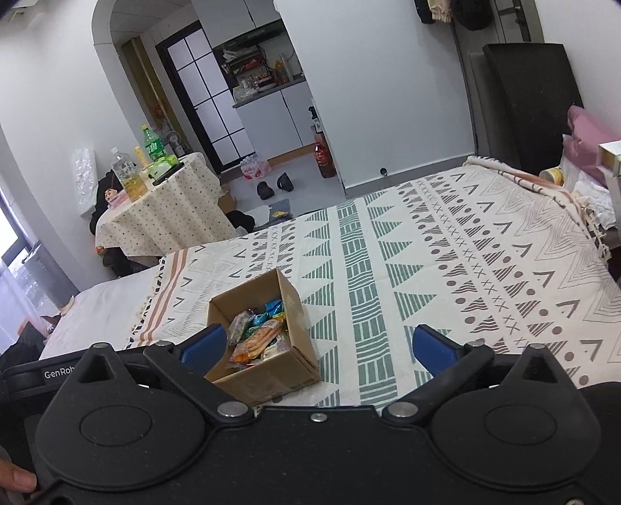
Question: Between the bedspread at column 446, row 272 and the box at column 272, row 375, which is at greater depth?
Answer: The bedspread is farther.

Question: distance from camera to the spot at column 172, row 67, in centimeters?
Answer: Roughly 258 cm from the viewpoint.

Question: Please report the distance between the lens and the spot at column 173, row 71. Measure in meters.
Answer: 2.61 m from the camera.

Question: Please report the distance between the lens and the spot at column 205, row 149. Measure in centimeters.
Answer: 327 cm.

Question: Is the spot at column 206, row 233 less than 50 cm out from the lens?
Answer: No.

